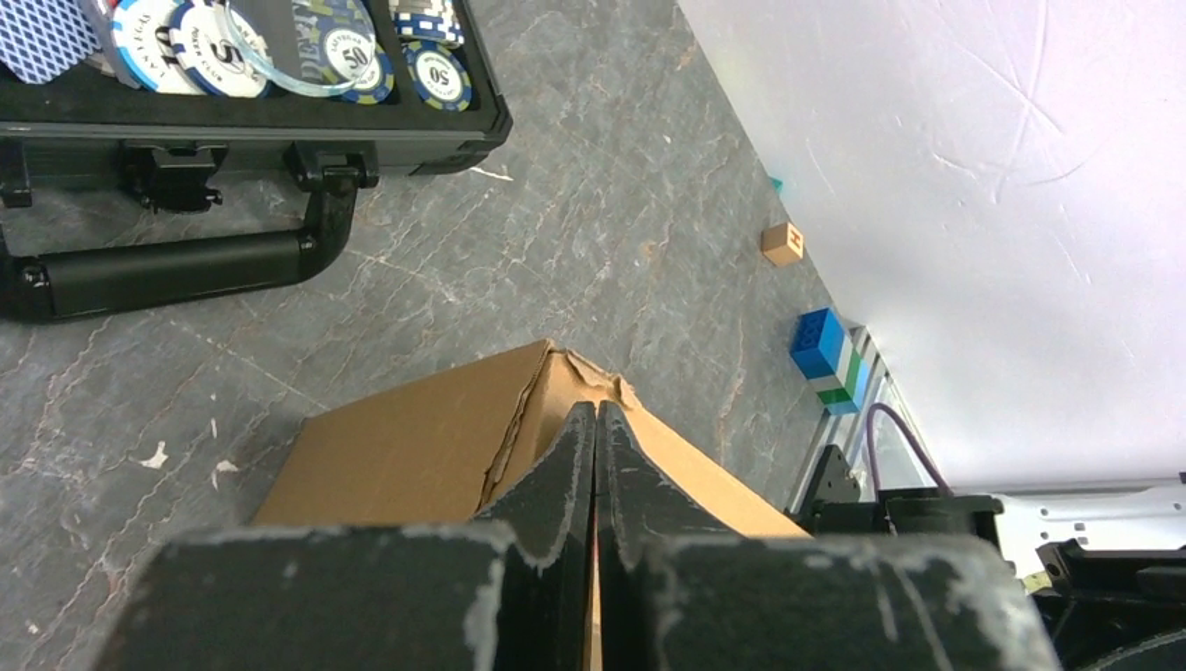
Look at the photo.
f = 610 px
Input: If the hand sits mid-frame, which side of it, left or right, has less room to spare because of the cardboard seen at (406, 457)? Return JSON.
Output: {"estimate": "left"}
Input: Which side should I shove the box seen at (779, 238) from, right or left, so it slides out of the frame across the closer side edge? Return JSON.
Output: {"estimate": "left"}
